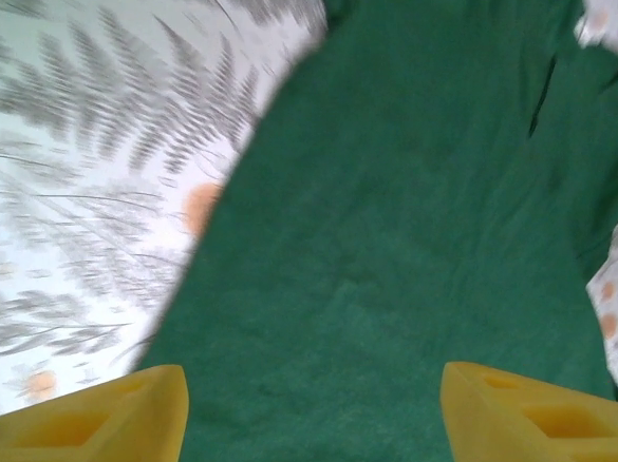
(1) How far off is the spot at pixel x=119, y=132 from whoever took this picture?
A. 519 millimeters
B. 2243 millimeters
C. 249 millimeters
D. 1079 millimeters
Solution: C
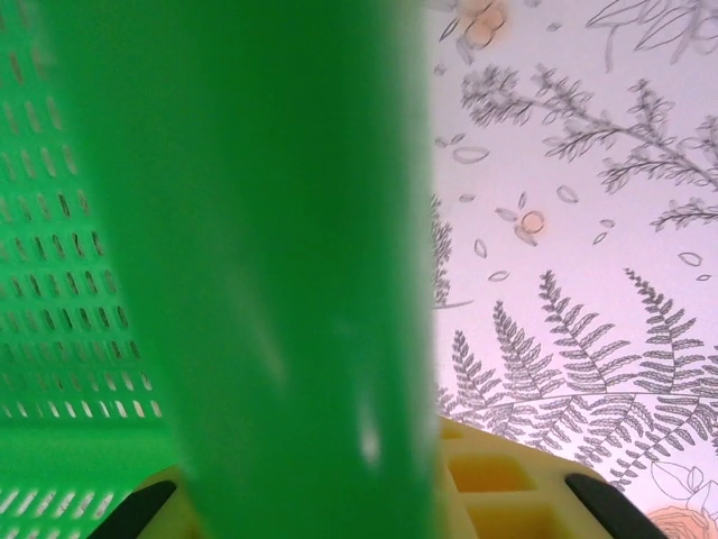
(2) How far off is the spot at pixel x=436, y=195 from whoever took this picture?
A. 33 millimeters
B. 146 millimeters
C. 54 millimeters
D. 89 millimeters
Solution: B
